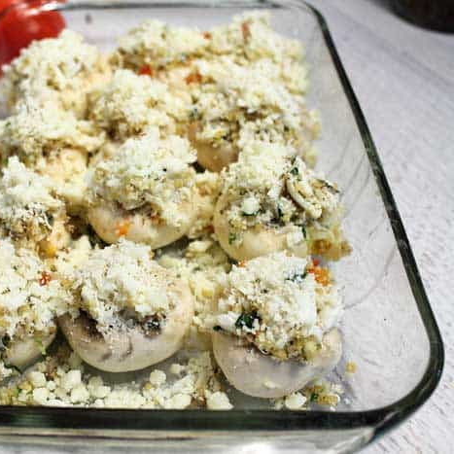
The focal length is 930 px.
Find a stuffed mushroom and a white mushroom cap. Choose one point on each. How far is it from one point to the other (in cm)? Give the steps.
Stuffed mushroom: at (276, 326), depth ≈ 34.0 cm
White mushroom cap: at (270, 367), depth ≈ 34.4 cm
Gap across the image ≈ 1.6 cm
Depth gap = 34.4 - 34.0 = 0.4 cm
Distance = √(gap across the image² + depth gap²) = √(1.6² + 0.4²) = 1.6 cm
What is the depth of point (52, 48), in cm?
45.4
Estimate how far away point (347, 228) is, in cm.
40.5
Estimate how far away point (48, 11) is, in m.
0.502
